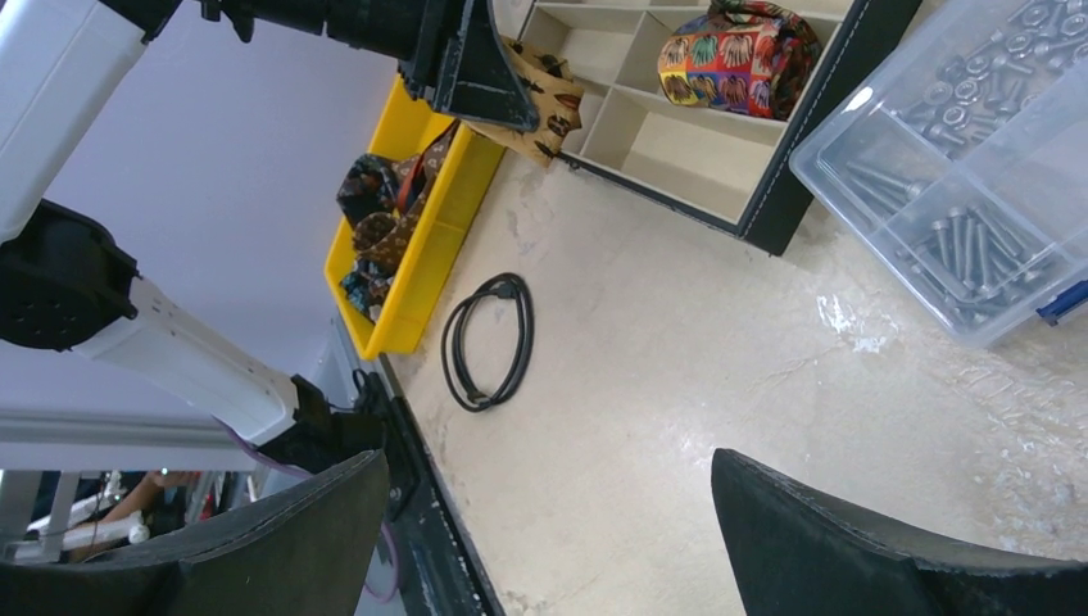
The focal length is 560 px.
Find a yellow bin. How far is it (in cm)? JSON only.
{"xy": [409, 125], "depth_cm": 76.2}
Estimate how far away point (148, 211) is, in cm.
68.7
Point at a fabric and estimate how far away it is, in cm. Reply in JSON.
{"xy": [738, 57], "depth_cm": 30.6}
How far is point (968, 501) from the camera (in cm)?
25.2
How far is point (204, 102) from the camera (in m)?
0.65
